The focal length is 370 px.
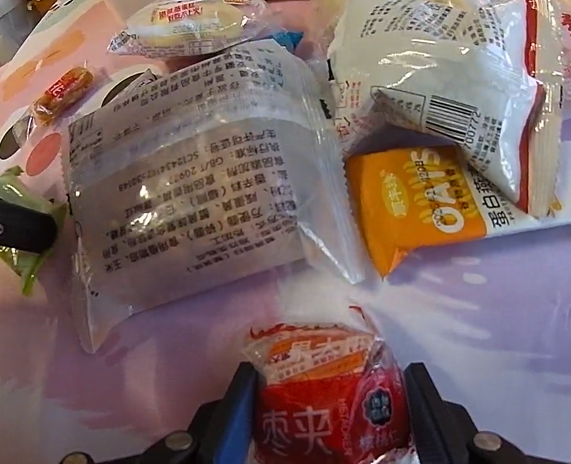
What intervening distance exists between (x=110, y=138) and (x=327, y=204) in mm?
84

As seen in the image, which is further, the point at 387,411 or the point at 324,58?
the point at 324,58

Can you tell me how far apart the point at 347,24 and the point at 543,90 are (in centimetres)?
8.2

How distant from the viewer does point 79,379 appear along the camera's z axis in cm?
13.8

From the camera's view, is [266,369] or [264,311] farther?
[264,311]

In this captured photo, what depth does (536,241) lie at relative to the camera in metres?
0.133

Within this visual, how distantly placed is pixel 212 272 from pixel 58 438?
11.7cm

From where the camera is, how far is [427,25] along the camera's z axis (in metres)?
0.106

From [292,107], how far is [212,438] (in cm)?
10.9

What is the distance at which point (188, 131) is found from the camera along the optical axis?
0.114 meters

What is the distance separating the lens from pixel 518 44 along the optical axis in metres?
0.100

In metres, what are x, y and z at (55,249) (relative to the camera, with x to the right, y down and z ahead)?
(-0.125, 0.005, 0.169)

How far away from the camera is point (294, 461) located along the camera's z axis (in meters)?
0.084

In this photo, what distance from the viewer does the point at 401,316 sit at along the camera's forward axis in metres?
0.130

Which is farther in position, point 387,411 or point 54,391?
point 54,391

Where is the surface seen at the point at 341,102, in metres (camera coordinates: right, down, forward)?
(0.020, -0.048, 0.128)

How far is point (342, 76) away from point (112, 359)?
0.487 ft

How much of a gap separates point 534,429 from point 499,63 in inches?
5.37

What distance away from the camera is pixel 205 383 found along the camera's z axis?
13.0 cm

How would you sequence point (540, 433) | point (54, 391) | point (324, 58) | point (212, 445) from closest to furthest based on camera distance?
point (212, 445), point (540, 433), point (54, 391), point (324, 58)

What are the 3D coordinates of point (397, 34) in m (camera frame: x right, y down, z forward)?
(0.036, -0.070, 0.109)

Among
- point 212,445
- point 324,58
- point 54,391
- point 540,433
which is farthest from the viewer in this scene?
point 324,58

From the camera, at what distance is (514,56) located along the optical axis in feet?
0.321
